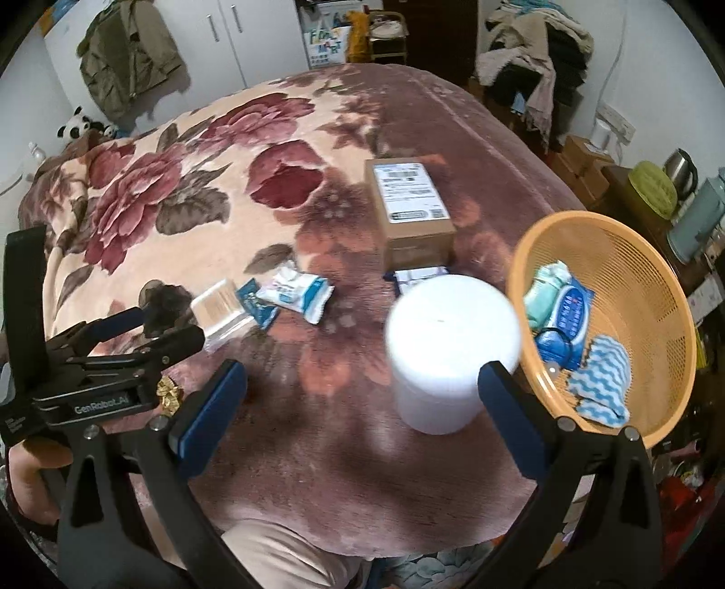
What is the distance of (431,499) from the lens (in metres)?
0.217

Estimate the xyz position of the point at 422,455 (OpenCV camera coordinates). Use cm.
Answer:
(6.6, 17.2, 24.5)

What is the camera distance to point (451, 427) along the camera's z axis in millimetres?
232

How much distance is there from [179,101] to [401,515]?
1990mm

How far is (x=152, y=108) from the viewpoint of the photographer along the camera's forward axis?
1.086m

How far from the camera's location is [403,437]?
0.259 metres

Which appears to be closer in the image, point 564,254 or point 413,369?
point 413,369

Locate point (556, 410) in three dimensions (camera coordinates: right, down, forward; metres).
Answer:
(0.151, 0.093, 0.157)

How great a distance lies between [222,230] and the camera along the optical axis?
17.45 inches

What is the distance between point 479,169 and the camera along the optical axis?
44.4 cm

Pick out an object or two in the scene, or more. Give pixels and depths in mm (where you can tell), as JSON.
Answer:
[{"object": "orange mesh basket", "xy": [653, 254]}, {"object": "teal pack", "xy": [541, 289], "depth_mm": 259}, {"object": "white canister", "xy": [448, 349], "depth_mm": 169}, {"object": "blue wipes pack", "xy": [568, 308], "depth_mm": 261}, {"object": "blue wavy cloth", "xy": [601, 385]}]

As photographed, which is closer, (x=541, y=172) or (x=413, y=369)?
(x=413, y=369)

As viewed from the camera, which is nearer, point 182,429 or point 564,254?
point 182,429

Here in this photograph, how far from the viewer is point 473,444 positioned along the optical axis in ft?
0.789

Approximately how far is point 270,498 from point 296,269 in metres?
0.300

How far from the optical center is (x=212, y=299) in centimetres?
36.2

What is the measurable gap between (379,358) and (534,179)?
0.422 meters

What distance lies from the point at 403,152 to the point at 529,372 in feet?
1.504
